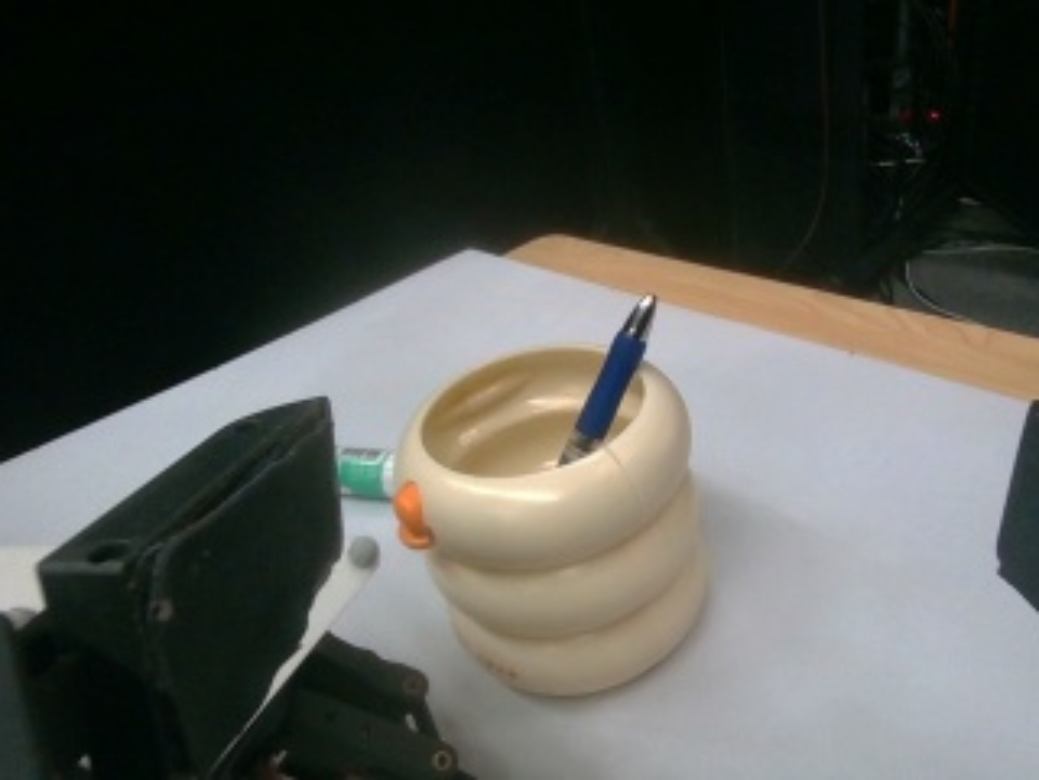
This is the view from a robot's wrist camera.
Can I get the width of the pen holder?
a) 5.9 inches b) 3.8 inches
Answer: b
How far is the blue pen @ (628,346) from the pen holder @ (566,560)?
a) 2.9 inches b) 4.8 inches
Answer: a
